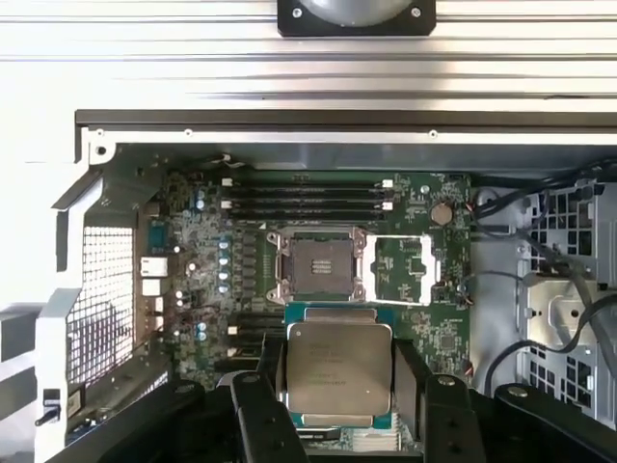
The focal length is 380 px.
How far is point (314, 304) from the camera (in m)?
0.167
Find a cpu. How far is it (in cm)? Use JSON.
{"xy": [338, 370], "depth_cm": 15.7}
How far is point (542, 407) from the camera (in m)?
0.097
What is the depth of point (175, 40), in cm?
20.5
